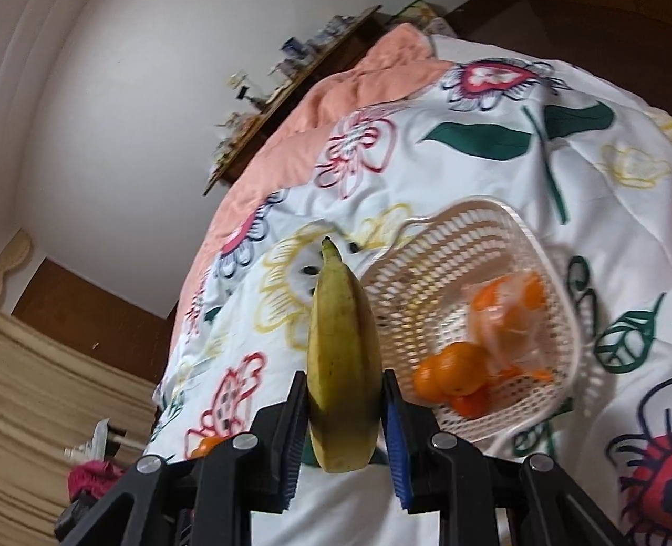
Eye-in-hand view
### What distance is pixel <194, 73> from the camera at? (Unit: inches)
Roughly 86.8 inches.

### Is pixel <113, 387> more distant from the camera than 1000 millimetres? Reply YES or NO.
YES

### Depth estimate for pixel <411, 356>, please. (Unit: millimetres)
I'd say 281 millimetres.

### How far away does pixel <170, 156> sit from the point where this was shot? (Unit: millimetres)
2653 millimetres, roughly.

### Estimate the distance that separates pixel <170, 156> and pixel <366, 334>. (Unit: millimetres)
I'd say 3212 millimetres.

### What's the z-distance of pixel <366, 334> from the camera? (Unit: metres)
0.104 metres.

